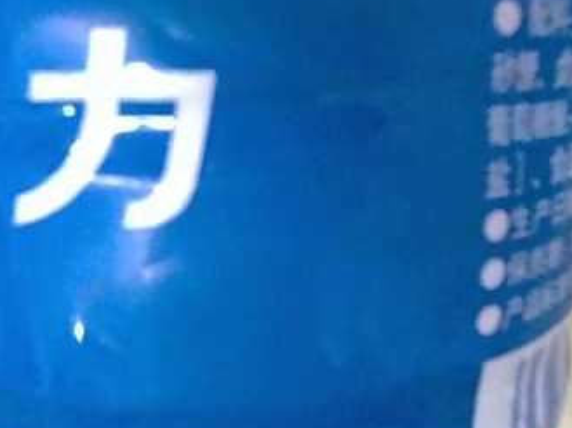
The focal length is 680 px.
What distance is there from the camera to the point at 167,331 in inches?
1.98

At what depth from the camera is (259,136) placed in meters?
0.05

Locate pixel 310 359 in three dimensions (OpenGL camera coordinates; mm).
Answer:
(2, -11, -53)

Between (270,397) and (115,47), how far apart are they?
0.03 m

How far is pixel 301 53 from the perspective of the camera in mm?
50

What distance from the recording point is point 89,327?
2.00 inches

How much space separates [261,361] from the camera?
0.05m

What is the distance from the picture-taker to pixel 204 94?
0.158 feet

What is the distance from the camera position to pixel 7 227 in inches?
2.02

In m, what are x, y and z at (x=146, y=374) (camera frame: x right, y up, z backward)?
(-0.011, -0.012, -0.051)

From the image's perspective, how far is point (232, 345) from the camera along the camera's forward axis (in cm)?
5.1
